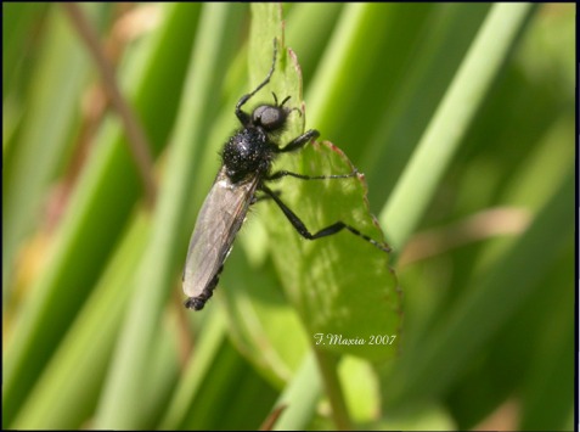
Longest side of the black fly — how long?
0.5 inches
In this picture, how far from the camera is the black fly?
2.5 inches
